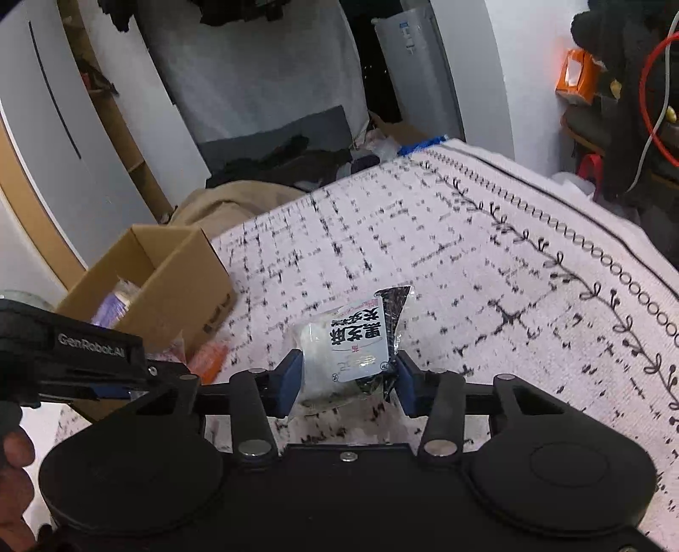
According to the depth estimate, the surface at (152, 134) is 54.5 inches from the camera.
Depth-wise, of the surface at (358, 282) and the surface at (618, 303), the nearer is the surface at (618, 303).
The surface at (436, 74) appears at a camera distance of 39.4 inches.
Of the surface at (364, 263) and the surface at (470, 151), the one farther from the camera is the surface at (470, 151).
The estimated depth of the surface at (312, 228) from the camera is 14.5 inches.
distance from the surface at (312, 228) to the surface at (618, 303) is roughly 12.5 inches
